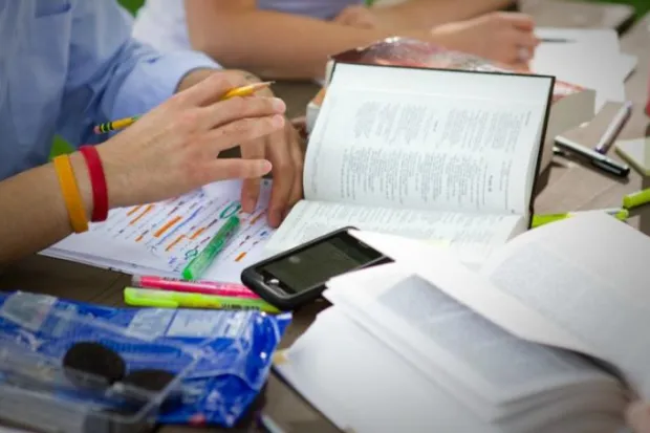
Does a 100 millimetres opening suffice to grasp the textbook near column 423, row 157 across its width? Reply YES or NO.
NO

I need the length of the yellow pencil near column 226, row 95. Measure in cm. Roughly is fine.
about 17 centimetres

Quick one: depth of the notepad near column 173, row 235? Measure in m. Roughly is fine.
about 1.26 metres

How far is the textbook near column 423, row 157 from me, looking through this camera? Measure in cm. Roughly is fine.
about 129 centimetres

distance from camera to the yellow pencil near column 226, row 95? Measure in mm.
about 1305 millimetres

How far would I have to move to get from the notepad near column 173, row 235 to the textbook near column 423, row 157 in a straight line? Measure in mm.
about 234 millimetres

